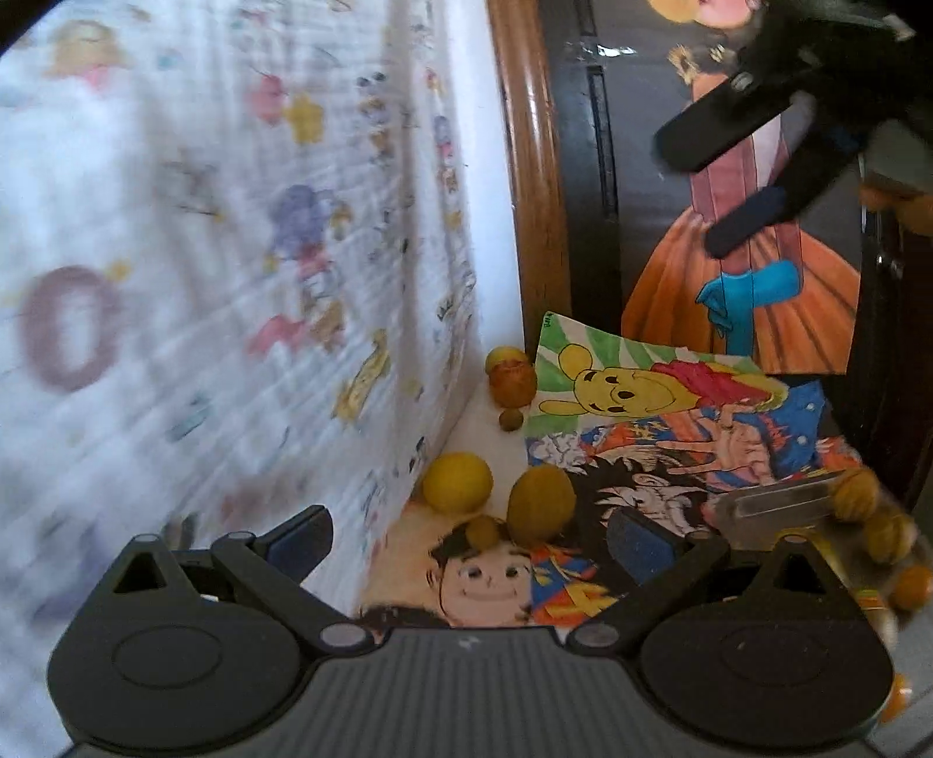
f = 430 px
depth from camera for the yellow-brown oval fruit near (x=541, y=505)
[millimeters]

323

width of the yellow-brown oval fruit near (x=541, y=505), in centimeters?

6.9

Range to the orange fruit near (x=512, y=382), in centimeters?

55.4

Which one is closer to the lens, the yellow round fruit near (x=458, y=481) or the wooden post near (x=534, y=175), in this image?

yellow round fruit

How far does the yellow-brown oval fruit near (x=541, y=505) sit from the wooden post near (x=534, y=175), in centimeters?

46.1

